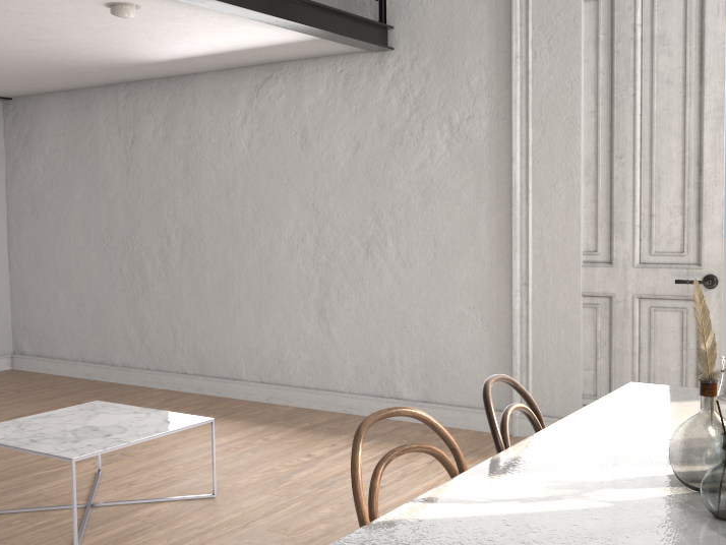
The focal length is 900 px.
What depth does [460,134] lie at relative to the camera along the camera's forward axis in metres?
5.68

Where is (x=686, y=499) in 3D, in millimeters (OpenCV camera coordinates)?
(670, 470, 1863)

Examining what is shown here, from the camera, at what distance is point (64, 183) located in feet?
25.5

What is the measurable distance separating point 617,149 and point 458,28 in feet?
4.22

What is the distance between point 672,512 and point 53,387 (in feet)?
21.0

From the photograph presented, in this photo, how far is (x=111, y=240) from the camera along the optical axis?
7.50m

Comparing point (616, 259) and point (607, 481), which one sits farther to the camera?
point (616, 259)

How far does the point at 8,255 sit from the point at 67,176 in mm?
1102

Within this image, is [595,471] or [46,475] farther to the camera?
[46,475]

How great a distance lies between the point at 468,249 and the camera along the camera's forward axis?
570cm

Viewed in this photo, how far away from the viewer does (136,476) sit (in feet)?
15.8

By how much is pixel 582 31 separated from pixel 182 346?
3847 mm

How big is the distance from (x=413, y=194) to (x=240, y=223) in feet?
4.91

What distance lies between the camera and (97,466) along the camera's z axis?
501 centimetres

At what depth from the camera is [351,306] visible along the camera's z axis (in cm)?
621

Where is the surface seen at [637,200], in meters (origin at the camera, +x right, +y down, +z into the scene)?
(1.55, -0.41, 5.12)

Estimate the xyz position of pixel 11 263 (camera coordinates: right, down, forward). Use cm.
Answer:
(-322, -8, 825)

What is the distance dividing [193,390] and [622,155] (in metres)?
3.75

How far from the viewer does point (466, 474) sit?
2067 mm

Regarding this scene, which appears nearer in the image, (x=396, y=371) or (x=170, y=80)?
(x=396, y=371)

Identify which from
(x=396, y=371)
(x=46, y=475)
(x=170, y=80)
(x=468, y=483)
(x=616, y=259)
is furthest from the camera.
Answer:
(x=170, y=80)

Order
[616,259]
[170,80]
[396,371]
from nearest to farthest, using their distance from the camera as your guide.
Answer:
1. [616,259]
2. [396,371]
3. [170,80]

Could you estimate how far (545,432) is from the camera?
2448 mm
